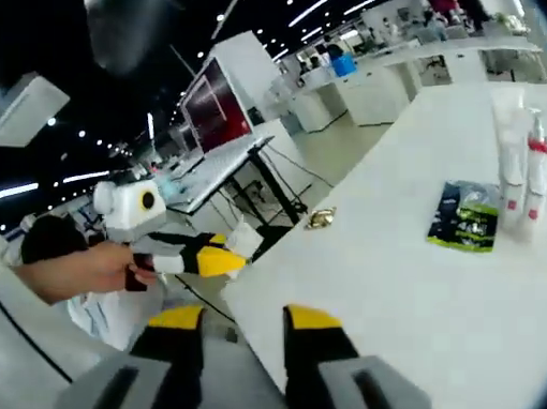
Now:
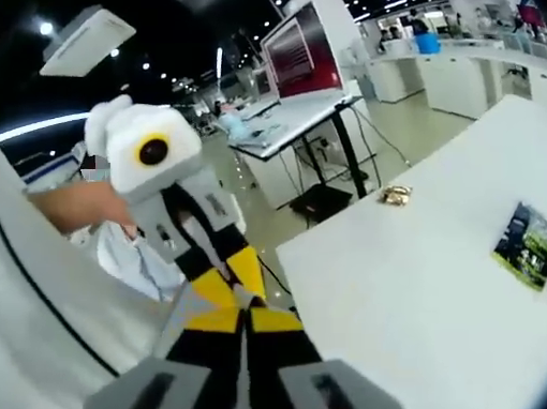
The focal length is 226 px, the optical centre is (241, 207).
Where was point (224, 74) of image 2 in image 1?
[157, 133]
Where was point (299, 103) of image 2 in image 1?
[220, 154]
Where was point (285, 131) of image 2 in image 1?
[207, 183]
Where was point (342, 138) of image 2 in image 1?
[267, 178]
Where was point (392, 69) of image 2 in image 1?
[314, 98]
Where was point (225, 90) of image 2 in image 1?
[160, 150]
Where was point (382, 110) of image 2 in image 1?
[310, 141]
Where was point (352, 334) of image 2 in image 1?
hidden
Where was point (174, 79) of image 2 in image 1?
[109, 145]
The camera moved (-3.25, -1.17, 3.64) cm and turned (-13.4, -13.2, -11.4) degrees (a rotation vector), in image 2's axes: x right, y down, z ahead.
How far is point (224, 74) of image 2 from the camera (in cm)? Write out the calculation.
Match in image 1: (157, 133)
Lens distortion: too large to triangulate
Depth ≈ 440.2 cm
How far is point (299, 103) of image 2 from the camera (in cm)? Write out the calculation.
Match in image 1: (220, 154)
Lens distortion: too large to triangulate
Depth ≈ 54.2 cm
